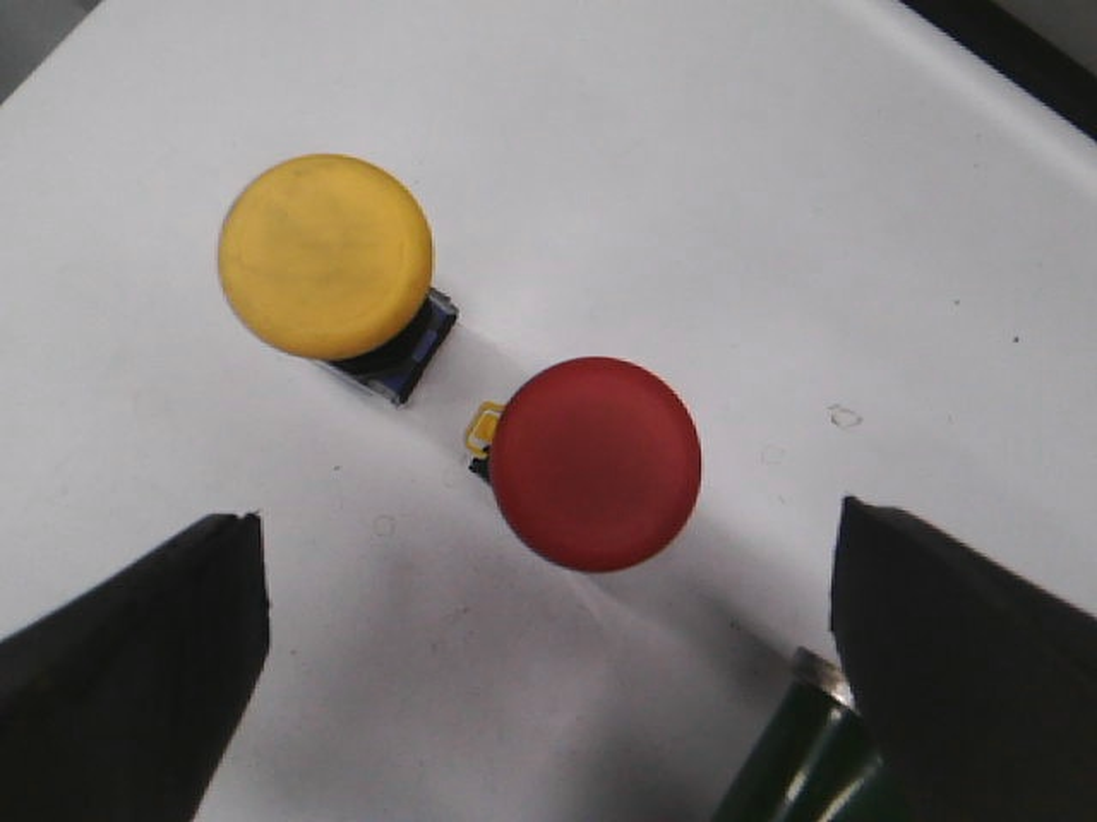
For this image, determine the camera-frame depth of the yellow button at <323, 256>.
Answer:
Looks like 151 mm.
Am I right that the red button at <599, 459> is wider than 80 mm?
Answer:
nope
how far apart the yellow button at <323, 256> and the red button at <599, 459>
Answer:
Straight line: 61 mm.
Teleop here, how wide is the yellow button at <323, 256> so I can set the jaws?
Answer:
38 mm
